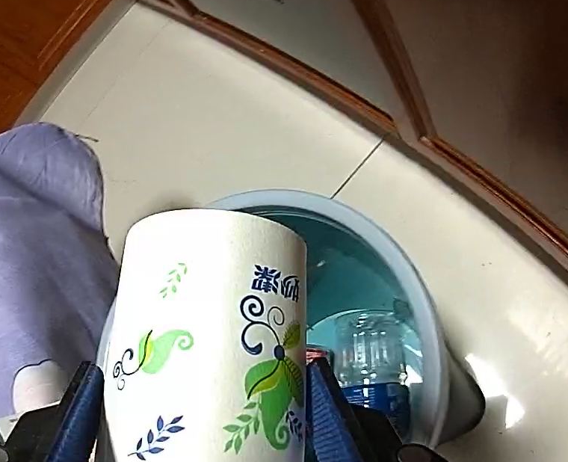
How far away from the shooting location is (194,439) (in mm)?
86

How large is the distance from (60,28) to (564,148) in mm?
1383

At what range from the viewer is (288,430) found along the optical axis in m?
0.098

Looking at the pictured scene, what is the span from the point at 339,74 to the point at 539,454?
23.23 inches

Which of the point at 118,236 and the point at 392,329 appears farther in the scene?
the point at 118,236

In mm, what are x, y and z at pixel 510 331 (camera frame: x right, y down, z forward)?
(317, 130, 567)

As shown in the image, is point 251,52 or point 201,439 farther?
point 251,52

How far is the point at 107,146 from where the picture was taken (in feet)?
3.664

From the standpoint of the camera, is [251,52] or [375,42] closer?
[375,42]

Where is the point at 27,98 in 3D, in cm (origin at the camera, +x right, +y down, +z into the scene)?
(-80.2, -44.2, 126.1)

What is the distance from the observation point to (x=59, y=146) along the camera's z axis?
0.526 metres

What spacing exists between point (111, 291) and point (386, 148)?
0.522 m

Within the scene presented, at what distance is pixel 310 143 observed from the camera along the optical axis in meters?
0.823

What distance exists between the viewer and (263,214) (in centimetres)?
29.3

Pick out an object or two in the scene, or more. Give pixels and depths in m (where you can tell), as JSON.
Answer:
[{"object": "clear plastic bottle", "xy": [372, 358]}, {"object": "white paper cup", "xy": [202, 395], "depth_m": 0.090}]

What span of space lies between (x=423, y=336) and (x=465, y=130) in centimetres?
31.0

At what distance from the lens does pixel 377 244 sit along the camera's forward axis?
0.241m

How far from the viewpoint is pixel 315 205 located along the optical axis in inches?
10.45
